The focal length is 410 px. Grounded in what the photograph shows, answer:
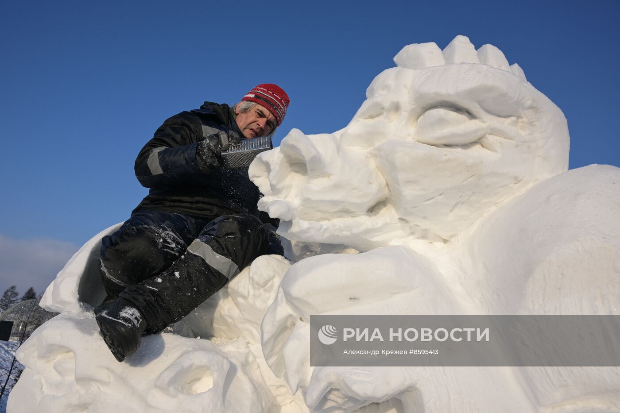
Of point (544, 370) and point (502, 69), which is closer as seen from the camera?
point (544, 370)

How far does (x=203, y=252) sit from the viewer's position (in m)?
1.81

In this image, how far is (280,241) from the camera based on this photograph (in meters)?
2.44

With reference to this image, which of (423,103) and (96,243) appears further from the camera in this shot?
(96,243)

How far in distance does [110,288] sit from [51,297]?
36cm

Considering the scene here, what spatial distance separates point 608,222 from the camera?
45.5 inches

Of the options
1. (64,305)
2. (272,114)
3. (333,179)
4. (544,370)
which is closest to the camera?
(544,370)

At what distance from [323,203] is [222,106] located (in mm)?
1404

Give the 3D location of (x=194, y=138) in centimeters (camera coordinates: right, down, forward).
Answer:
(-69, -40, 242)

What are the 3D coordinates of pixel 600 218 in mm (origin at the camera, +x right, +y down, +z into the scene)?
(838, 33, 1176)

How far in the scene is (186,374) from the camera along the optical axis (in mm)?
1519

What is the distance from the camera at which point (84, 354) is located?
5.17 feet

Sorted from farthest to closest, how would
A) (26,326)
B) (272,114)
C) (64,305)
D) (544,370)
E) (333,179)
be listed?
(26,326), (272,114), (64,305), (333,179), (544,370)

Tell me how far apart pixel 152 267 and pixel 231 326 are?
0.46 metres

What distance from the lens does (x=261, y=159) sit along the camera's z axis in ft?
5.37

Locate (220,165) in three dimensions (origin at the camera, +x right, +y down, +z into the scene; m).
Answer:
(-0.45, -0.20, 2.04)

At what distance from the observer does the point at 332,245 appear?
2.20 meters

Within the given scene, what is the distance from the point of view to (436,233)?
1670 mm

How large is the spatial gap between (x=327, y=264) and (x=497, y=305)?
58 cm

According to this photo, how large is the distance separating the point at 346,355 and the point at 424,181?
692mm

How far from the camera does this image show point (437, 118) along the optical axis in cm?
153

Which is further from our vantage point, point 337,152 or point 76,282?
point 76,282

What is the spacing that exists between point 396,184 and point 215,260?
85cm
